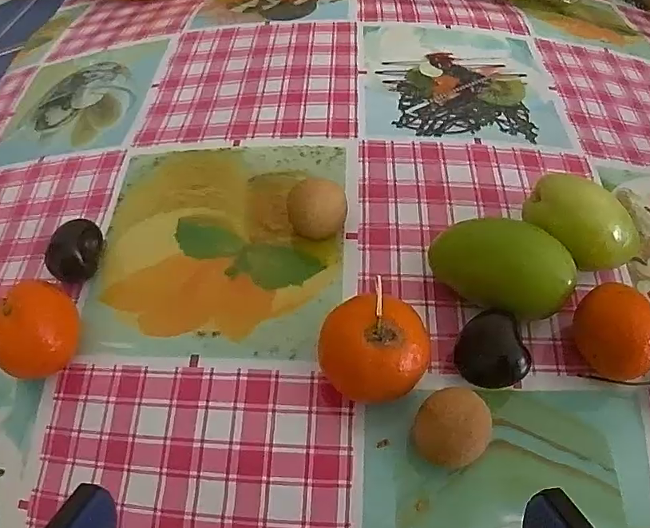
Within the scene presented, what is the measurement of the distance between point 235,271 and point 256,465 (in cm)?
8.1

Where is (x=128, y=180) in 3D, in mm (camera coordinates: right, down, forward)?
(-100, -46, 238)

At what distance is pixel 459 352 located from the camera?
0.164 meters

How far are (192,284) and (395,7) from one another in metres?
0.256

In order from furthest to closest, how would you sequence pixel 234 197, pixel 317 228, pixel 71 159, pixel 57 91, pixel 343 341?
pixel 57 91 > pixel 71 159 > pixel 234 197 > pixel 317 228 > pixel 343 341

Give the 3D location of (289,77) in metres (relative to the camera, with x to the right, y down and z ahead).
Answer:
(-0.020, -0.112, 0.278)

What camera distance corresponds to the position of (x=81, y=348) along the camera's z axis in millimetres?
186

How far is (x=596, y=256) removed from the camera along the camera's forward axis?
0.175 m

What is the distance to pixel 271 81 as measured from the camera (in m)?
0.277

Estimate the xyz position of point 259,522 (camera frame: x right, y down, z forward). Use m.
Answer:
(-0.022, 0.084, 0.145)

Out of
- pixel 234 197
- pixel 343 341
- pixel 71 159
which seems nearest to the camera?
pixel 343 341

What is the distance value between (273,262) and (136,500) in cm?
10.9

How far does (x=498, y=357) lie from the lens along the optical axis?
156 millimetres

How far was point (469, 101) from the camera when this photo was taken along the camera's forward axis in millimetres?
262

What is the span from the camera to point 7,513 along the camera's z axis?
0.144 m

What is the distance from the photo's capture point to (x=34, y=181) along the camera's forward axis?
0.246 m

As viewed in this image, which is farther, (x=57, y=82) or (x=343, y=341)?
(x=57, y=82)

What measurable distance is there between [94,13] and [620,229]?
441 millimetres

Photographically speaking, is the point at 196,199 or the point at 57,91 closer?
the point at 196,199

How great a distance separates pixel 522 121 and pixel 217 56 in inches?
7.55

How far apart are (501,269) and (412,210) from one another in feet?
0.203

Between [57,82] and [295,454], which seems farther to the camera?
[57,82]

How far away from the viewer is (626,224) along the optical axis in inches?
6.90
